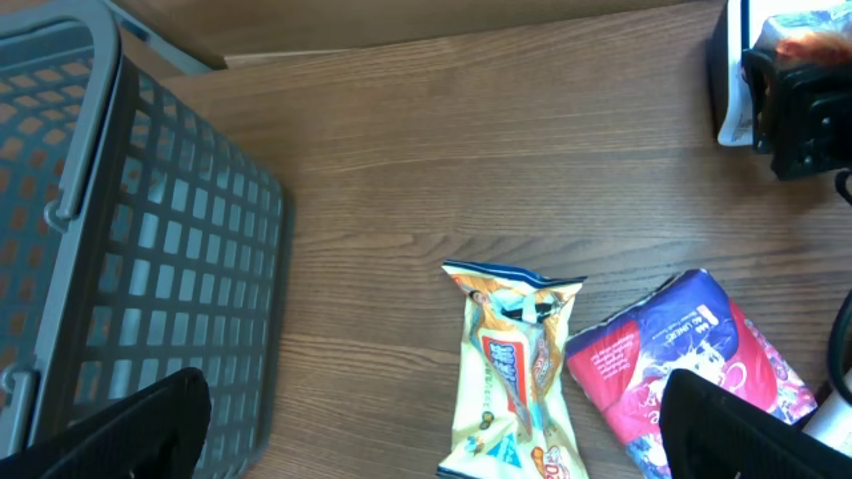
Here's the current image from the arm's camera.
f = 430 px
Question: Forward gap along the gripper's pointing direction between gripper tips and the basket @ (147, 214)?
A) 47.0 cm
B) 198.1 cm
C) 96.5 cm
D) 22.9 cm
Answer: D) 22.9 cm

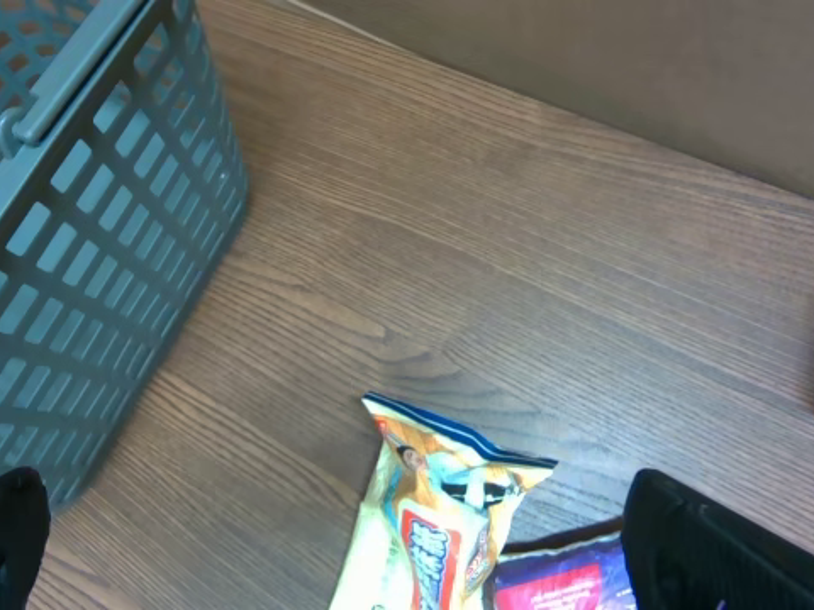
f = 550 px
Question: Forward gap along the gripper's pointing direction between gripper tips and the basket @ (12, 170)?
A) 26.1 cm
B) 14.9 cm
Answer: B) 14.9 cm

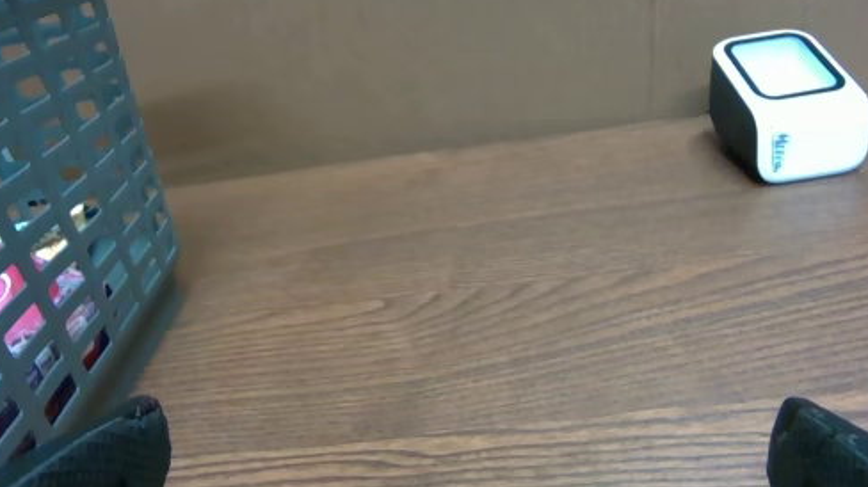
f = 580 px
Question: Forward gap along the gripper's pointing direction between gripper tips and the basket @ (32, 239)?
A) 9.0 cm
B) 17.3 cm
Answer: B) 17.3 cm

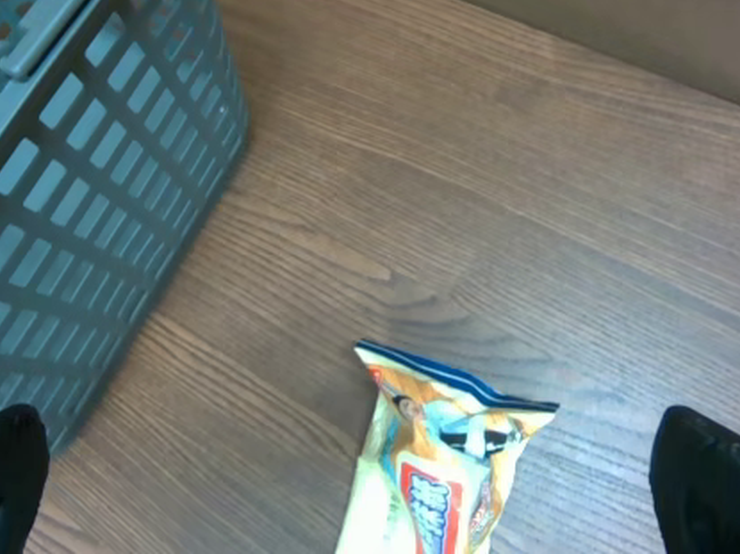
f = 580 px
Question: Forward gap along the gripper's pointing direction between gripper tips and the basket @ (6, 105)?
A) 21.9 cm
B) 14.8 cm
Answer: B) 14.8 cm

